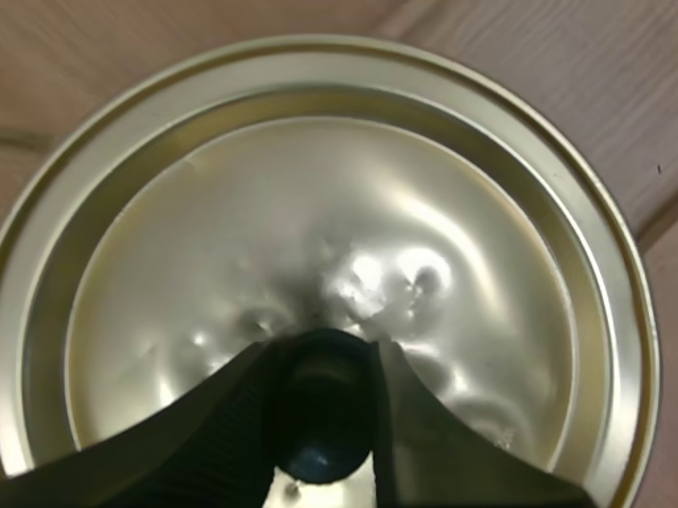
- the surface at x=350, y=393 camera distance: 11.4 centimeters.
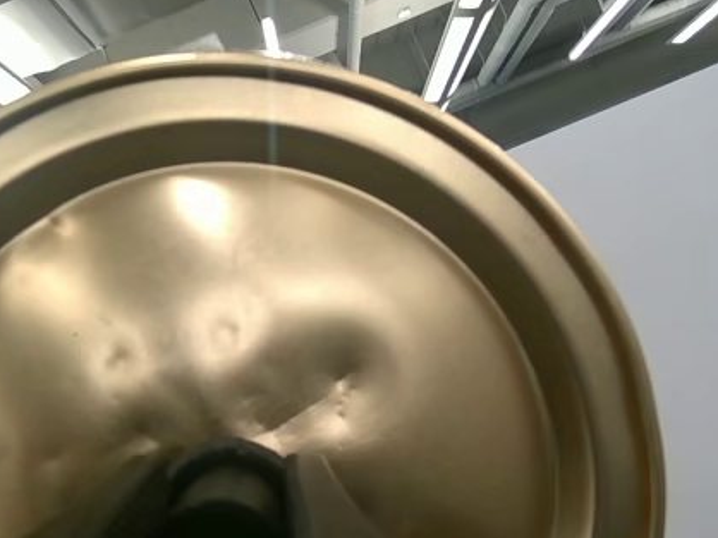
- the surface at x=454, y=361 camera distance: 15.1 centimeters.
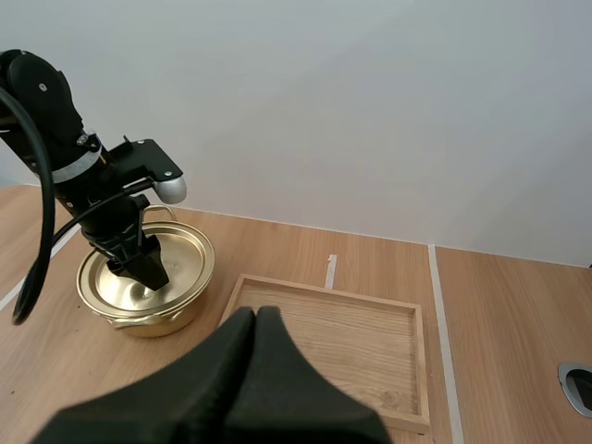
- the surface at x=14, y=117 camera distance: 26.2 centimeters.
